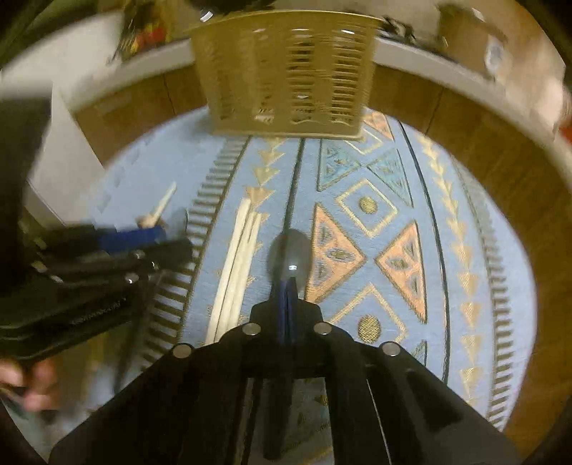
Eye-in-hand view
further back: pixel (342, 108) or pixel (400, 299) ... pixel (342, 108)
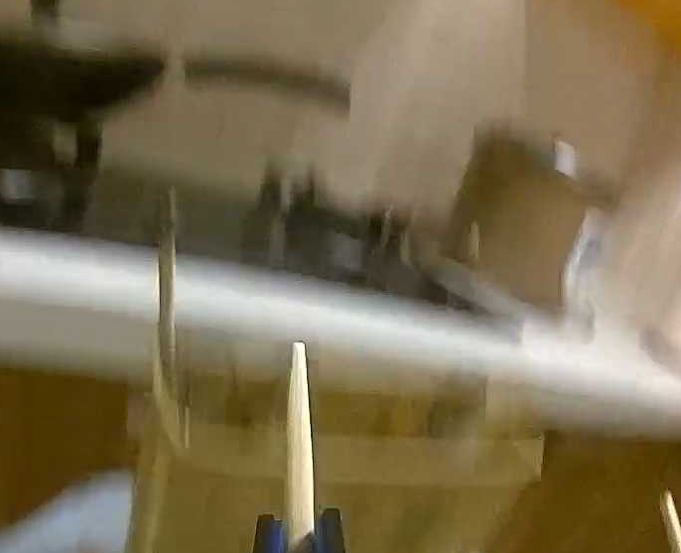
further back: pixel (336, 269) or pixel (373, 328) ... pixel (336, 269)
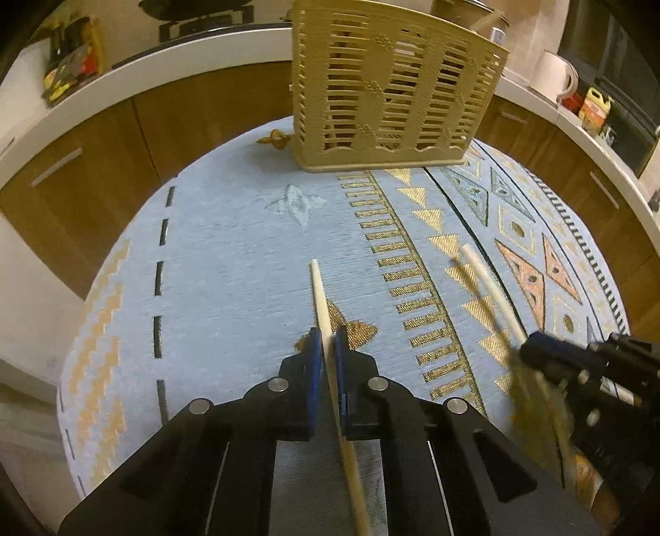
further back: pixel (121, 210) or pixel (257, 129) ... pixel (121, 210)
